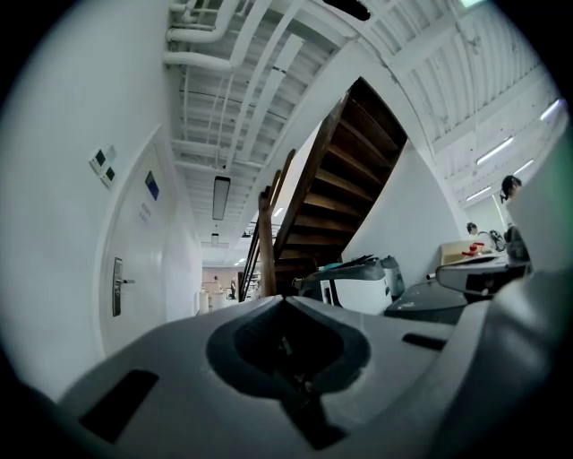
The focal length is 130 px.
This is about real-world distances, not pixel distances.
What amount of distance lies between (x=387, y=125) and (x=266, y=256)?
7.367 ft

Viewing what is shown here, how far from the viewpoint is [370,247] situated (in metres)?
1.830

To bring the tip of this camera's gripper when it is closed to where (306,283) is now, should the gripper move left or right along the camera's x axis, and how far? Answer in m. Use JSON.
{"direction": "right", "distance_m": 0.168}

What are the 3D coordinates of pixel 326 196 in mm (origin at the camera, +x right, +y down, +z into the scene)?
(505, -402, 1558)

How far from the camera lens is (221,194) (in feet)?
5.855

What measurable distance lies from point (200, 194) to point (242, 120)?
5.634 ft

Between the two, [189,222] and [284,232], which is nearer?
[284,232]

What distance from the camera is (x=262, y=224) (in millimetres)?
1897

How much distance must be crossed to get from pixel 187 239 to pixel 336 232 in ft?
9.087

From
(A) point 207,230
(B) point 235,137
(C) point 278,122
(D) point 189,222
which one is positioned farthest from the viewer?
(A) point 207,230

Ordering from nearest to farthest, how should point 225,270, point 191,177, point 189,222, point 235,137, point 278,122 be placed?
point 235,137 < point 278,122 < point 191,177 < point 189,222 < point 225,270

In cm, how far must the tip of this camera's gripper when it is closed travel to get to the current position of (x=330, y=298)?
88.2

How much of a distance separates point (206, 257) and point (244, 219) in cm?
309.4

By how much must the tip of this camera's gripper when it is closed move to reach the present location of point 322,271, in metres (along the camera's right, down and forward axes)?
(0.295, 0.271, 0.910)

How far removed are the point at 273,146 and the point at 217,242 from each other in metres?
3.343

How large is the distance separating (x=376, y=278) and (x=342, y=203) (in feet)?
3.889

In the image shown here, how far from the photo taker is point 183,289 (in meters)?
1.990

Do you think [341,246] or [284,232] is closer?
[284,232]

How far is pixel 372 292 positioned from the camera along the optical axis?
27.58 inches

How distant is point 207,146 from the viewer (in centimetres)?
114.4

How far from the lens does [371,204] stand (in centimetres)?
180.0

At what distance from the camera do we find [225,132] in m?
1.233

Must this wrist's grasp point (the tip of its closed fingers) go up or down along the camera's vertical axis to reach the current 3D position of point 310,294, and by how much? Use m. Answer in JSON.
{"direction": "down", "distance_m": 0.436}

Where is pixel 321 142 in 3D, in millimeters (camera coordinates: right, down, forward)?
(339, -798, 1072)

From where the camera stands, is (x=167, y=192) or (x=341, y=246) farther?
(x=341, y=246)

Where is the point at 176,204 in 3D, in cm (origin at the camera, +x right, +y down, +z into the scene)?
(-140.7, -33.2, 148.1)

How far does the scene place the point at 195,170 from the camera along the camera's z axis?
1667 millimetres
